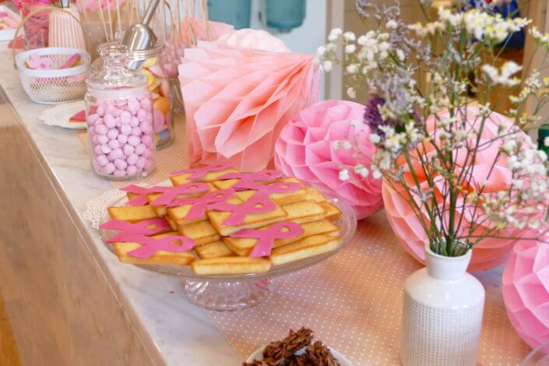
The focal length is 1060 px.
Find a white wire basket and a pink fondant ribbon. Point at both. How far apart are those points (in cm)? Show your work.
White wire basket: at (54, 76), depth ≈ 203.9 cm
Pink fondant ribbon: at (158, 244), depth ≈ 125.2 cm
Offset in the image plane ≈ 39.7 cm
Depth offset = 203.9 - 125.2 = 78.7 cm
Total distance = √(offset in the image plane² + depth offset²) = √(39.7² + 78.7²) = 88.1 cm
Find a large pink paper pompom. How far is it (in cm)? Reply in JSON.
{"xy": [480, 169], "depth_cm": 123.3}
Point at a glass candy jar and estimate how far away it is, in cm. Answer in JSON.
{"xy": [119, 118], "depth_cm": 163.5}
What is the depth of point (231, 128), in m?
1.591
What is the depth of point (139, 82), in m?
1.657
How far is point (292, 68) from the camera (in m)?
1.589
